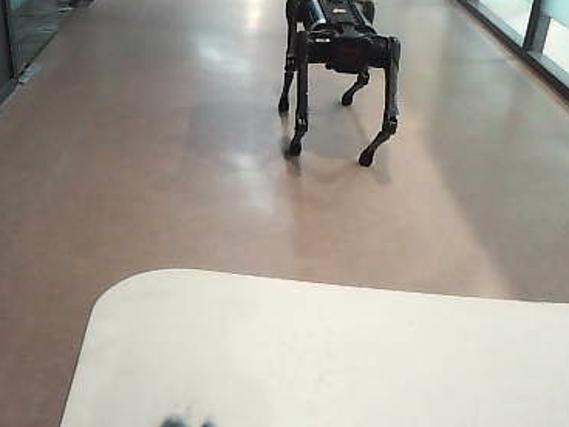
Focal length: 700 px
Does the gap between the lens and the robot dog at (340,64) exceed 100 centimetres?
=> yes
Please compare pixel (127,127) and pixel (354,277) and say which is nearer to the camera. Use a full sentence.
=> Comparing pixel (127,127) and pixel (354,277), the smaller distance from the camera belongs to pixel (354,277).
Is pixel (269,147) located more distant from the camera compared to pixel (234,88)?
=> no
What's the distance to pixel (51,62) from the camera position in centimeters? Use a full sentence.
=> In this image, the depth of pixel (51,62) is roughly 292 centimetres.
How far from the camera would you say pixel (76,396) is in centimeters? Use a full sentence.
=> The range from the camera to pixel (76,396) is 33 centimetres.
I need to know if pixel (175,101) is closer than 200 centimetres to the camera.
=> no
